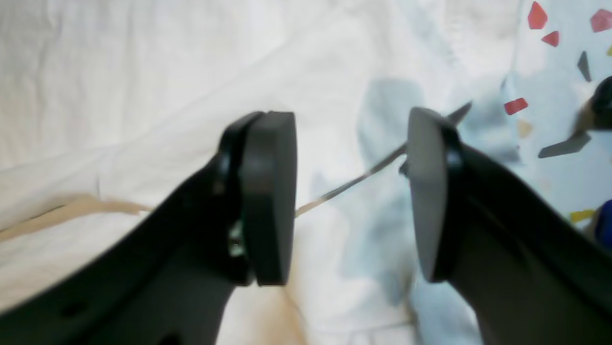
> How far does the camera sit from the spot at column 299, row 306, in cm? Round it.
21 centimeters or so.
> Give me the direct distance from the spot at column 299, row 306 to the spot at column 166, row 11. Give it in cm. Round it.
Around 22 centimeters.
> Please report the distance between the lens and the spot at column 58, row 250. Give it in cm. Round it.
About 31 centimeters.
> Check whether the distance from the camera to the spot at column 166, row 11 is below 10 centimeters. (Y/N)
N
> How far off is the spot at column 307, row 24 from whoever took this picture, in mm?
Maybe 227 millimeters.
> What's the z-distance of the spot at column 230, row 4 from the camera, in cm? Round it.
Depth: 26 centimeters.
